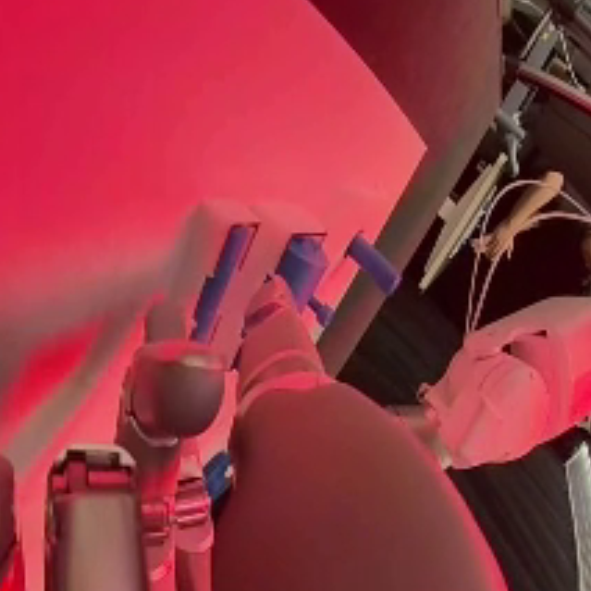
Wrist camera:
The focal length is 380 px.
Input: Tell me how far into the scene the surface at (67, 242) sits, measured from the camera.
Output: 0.087 m, roughly.
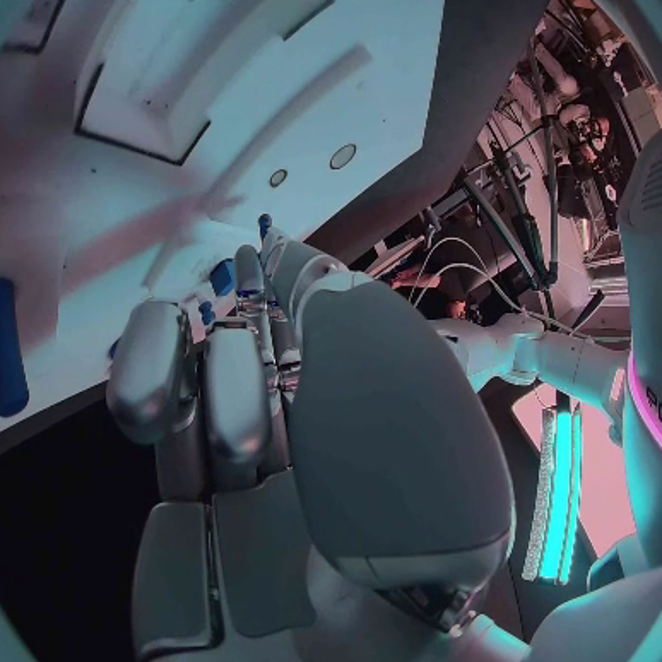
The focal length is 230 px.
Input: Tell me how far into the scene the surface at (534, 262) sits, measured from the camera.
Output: 0.519 m, roughly.
